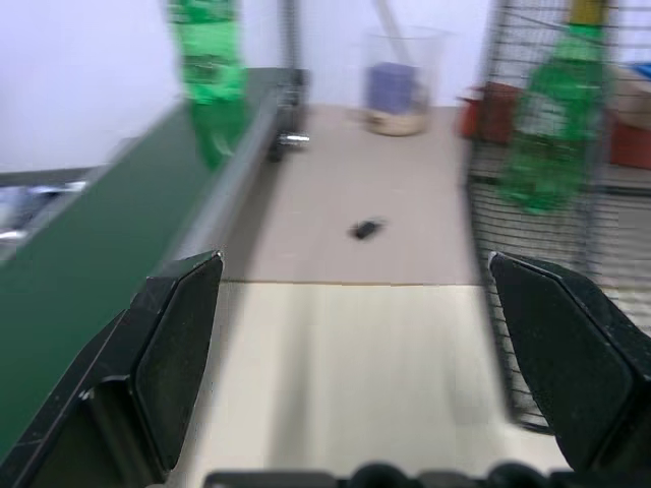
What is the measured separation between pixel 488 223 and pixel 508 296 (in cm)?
26.5

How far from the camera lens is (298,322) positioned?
0.843 ft

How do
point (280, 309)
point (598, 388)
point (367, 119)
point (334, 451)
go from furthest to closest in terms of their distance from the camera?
point (367, 119) → point (280, 309) → point (334, 451) → point (598, 388)

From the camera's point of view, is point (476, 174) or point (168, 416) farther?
point (476, 174)

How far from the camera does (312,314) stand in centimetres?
26.3

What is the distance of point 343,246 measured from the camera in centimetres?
32.2

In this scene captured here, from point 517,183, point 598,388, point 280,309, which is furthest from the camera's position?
point 517,183

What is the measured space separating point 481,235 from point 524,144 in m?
0.085

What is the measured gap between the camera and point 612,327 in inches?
2.58

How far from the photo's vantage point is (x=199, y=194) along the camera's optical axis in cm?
25.2

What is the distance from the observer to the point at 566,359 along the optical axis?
73mm

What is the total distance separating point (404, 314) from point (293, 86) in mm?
345

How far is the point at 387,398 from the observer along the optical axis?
0.690ft

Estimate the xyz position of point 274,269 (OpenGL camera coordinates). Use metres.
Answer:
(-0.038, -0.018, -0.301)

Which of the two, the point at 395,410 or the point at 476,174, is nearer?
the point at 395,410

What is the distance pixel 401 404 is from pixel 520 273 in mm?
140

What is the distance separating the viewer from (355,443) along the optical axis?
0.625ft

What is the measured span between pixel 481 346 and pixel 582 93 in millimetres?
205

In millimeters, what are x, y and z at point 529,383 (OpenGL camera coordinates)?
(44, -30, -85)

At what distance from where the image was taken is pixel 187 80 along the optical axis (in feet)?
1.335

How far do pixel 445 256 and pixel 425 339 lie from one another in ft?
0.279

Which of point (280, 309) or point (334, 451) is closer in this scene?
point (334, 451)

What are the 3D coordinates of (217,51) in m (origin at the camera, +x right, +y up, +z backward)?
(-0.105, 0.190, -0.390)
